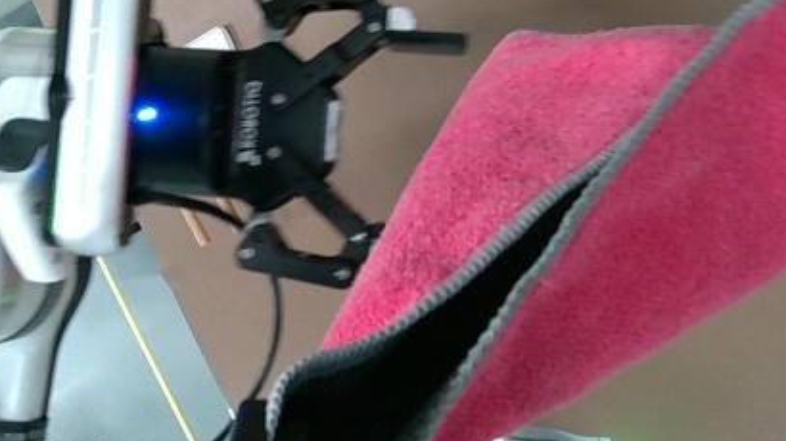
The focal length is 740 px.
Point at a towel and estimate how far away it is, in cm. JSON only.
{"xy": [620, 181], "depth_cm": 18.4}
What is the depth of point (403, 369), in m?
0.164
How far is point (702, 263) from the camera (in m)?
0.200
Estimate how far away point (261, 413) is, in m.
0.151
